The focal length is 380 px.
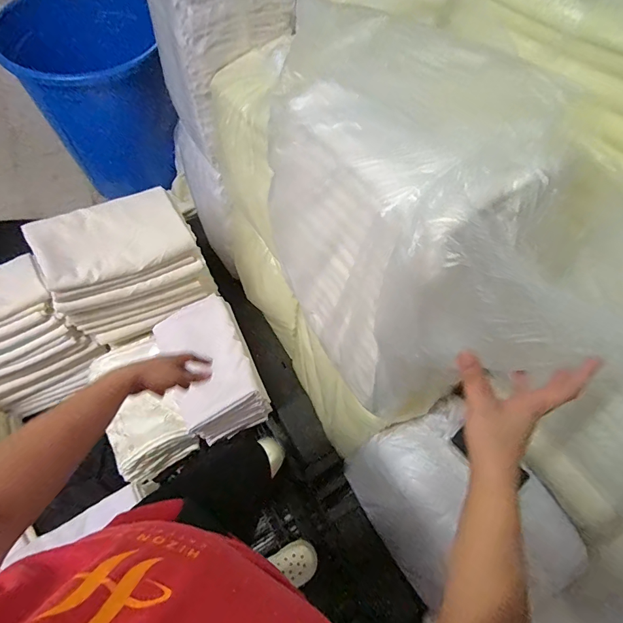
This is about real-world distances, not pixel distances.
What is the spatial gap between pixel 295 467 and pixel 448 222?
115.7 centimetres

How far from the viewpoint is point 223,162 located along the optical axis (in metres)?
1.059

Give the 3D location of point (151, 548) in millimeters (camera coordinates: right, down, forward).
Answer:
(-96, 142, 229)

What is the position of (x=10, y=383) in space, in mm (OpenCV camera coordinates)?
(-951, 227, 1199)

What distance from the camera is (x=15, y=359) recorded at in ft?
3.789

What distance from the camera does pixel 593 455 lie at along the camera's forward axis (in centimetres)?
72.9

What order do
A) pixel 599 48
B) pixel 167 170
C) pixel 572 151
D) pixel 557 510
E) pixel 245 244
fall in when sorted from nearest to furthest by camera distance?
pixel 572 151, pixel 599 48, pixel 557 510, pixel 245 244, pixel 167 170

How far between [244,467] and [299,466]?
19.5 cm

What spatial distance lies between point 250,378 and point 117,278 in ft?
1.629

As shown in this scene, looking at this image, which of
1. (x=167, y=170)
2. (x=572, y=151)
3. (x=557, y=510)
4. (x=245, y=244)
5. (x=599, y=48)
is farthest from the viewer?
(x=167, y=170)

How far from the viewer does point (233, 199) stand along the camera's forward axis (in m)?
1.131

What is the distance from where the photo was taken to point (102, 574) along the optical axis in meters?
0.203

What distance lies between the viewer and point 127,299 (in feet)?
3.653

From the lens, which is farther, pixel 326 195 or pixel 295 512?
pixel 295 512

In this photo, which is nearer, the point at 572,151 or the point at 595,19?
the point at 572,151

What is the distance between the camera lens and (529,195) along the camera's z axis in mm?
447

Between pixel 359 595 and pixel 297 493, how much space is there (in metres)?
0.343

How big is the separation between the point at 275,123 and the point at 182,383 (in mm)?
451

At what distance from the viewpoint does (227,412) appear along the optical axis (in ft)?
3.836

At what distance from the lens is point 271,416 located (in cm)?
142.6

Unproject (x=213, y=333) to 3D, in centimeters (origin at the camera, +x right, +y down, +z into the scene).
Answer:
(-32.6, 7.4, 126.2)

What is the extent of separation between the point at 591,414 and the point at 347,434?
0.595 m

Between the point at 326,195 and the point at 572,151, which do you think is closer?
the point at 572,151
